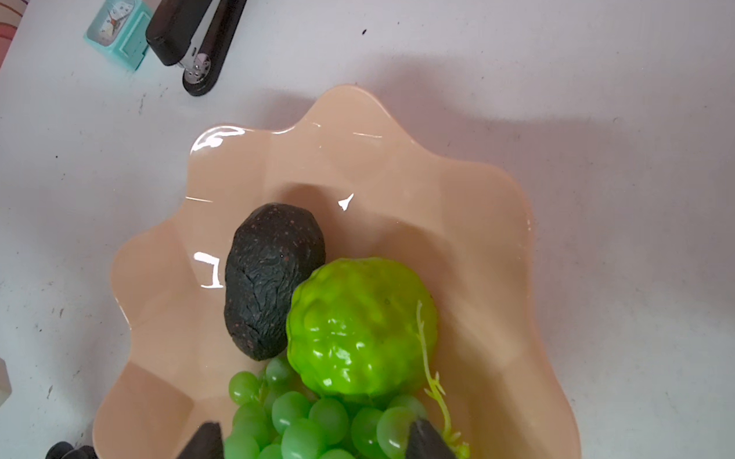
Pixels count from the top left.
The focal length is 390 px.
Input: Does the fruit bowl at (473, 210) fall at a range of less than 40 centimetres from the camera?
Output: yes
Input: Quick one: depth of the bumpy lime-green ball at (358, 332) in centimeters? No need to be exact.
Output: Somewhere near 17 centimetres.
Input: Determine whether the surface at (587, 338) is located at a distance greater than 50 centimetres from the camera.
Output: no
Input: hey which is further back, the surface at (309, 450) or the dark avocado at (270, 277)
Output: The dark avocado at (270, 277) is the more distant one.
